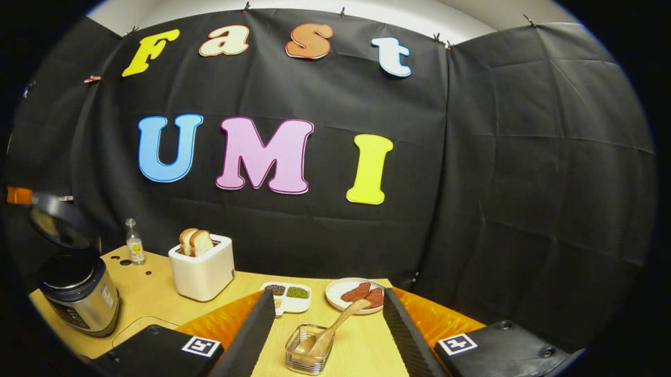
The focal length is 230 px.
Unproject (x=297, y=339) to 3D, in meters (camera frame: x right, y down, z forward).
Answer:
(-0.070, 0.323, 0.324)

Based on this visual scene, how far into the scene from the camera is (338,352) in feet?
1.160

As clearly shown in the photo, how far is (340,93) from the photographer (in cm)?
84.4

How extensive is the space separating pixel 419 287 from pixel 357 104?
102.6cm

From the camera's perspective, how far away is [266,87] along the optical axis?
766 millimetres

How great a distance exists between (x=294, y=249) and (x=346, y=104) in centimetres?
69.5

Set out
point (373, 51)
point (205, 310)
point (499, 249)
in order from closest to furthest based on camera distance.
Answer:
point (205, 310), point (499, 249), point (373, 51)

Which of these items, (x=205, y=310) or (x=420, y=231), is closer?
(x=205, y=310)

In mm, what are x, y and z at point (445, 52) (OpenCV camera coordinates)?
(677, -943, 983)

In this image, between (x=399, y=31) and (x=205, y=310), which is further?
(x=399, y=31)

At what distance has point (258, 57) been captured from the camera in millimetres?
740

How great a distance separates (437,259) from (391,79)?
3.219 ft

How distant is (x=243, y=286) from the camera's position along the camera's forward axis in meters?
0.601

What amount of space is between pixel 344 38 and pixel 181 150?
3.001 feet

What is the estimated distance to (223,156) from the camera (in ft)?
2.467

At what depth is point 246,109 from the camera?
75.6cm

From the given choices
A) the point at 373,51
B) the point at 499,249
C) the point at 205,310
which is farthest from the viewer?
the point at 373,51

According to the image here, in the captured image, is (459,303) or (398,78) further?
(398,78)

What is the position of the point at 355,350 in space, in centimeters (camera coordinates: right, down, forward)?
(4.7, 40.2, 36.3)

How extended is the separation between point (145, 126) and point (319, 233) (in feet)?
2.961

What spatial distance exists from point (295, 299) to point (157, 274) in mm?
498

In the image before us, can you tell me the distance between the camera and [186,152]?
710mm

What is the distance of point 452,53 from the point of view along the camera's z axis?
95.0 centimetres
